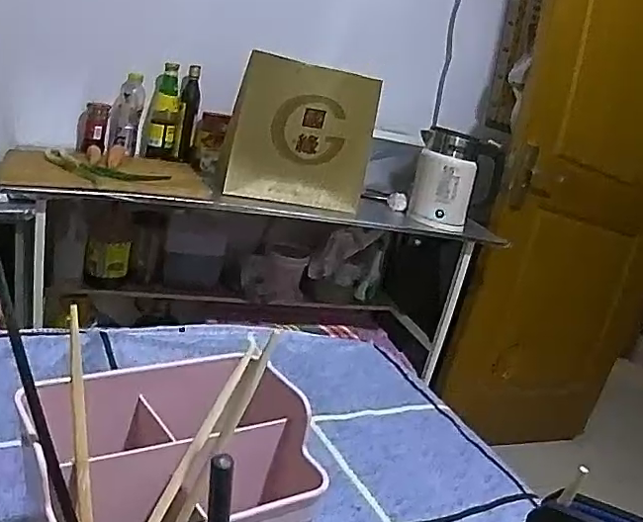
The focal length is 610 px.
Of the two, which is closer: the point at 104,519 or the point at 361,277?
the point at 104,519

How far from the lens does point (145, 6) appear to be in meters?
1.454

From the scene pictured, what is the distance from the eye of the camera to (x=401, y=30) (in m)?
1.724

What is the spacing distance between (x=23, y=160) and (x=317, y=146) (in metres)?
0.632

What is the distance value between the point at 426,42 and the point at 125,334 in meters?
1.491

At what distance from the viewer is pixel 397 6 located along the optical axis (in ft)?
5.560

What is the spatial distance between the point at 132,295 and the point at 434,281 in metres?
0.832

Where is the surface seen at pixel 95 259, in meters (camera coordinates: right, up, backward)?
(-0.567, 0.019, -1.478)

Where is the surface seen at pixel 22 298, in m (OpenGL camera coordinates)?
(-0.603, -0.054, -1.135)

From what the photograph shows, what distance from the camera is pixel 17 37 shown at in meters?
1.351

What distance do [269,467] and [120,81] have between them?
1390mm

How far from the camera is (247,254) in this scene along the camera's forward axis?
1689 millimetres

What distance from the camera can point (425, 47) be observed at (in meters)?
1.775

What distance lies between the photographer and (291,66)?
1199 millimetres

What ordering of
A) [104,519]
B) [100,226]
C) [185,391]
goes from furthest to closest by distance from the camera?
[100,226] > [185,391] > [104,519]

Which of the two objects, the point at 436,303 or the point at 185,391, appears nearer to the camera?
the point at 185,391

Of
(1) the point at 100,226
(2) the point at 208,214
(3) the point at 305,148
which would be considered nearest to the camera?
(3) the point at 305,148

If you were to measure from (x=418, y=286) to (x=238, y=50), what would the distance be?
832 mm

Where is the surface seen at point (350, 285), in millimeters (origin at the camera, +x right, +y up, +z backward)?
(84, -69, -1773)

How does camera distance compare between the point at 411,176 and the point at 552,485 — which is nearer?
the point at 411,176

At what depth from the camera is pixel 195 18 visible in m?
1.512

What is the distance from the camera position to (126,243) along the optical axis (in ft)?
4.929

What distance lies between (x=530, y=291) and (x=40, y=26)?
151.1 centimetres
